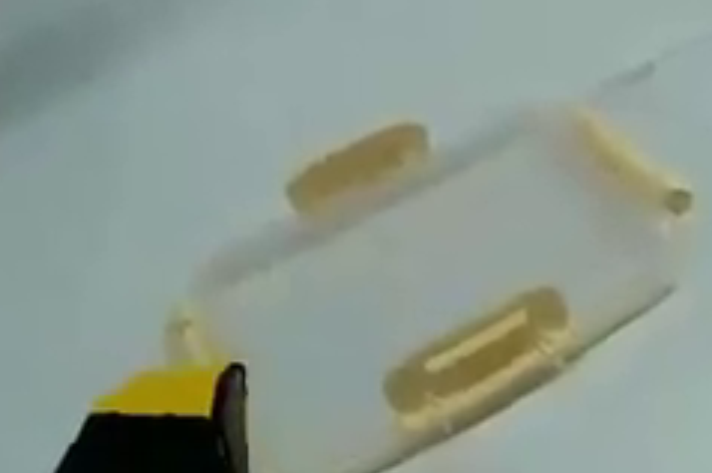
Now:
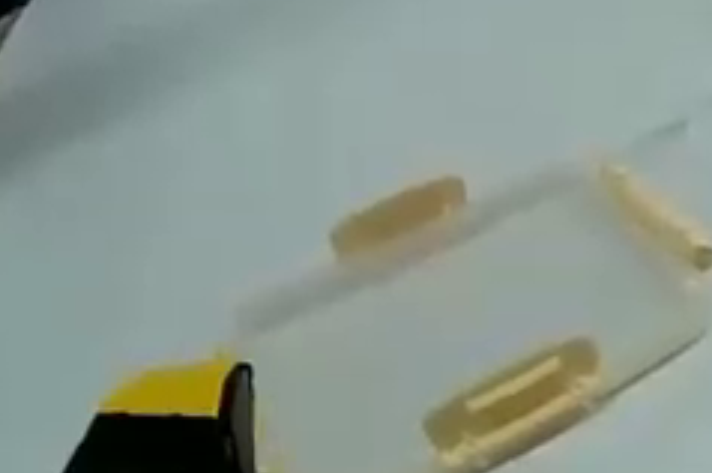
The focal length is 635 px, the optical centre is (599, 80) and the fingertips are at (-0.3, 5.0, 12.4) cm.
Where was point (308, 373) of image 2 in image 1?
[266, 335]
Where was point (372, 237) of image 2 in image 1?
[328, 188]
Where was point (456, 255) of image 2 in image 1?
[417, 205]
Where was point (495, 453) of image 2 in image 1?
[461, 416]
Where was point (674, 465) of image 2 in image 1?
[651, 425]
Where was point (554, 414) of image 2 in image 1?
[523, 373]
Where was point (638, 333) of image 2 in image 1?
[609, 284]
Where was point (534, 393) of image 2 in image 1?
[498, 350]
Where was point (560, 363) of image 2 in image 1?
[526, 318]
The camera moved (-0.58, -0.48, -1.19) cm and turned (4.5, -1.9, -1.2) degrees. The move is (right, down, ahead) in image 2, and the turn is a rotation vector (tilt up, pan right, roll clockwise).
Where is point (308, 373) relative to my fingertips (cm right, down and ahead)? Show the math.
Match in image 1: (266, 335)
Lens distortion: too large to triangulate
Estimated depth ≈ 20.9 cm
Right of the camera ≈ -11.3 cm
Down from the camera ≈ 11.4 cm
Offset = (right, down, depth) − fingertips = (-11.3, 11.4, 20.9) − (-0.3, 5.0, 12.4) = (-11.0, 6.4, 8.5) cm
Would the fingertips close on that exact spot? no
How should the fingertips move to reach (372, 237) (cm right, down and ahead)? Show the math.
Match in image 1: (328, 188)
Lens distortion: too large to triangulate
Estimated depth ≈ 24.0 cm
Right of the camera ≈ -9.2 cm
Down from the camera ≈ 6.4 cm
Offset = (right, down, depth) − fingertips = (-9.2, 6.4, 24.0) − (-0.3, 5.0, 12.4) = (-8.9, 1.4, 11.6) cm
Would the fingertips close on that exact spot? no
